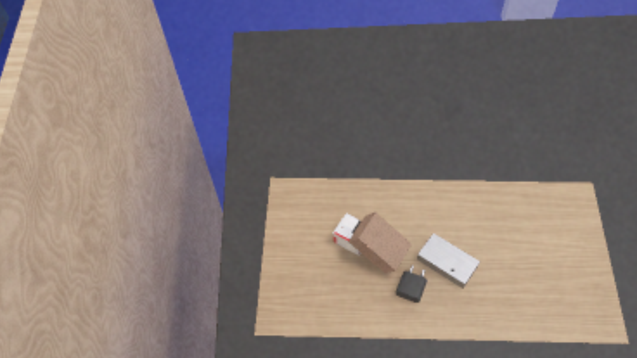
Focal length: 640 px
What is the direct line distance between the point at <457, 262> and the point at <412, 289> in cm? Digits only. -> 9
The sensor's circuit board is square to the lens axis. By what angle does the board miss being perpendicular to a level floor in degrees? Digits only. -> 57
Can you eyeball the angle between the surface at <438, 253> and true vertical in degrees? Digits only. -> 89
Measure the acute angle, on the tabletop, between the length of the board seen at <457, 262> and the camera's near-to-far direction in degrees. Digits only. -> 49
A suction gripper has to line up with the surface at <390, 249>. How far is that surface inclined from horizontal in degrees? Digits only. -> 32
